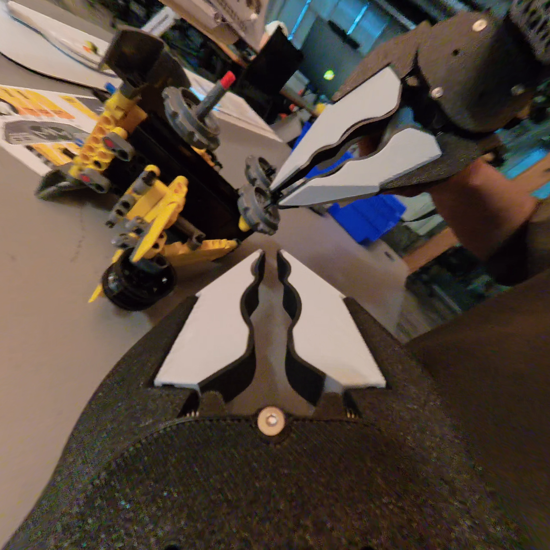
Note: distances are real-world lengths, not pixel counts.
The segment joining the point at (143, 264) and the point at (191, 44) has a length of 5572 mm.
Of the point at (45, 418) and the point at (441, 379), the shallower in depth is the point at (45, 418).
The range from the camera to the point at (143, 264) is 117 mm.
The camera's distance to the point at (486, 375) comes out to 177 mm.
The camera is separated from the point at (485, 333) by 205 mm.
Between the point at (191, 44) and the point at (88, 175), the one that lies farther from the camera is the point at (191, 44).
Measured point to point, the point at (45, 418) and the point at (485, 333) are 308 mm apart.
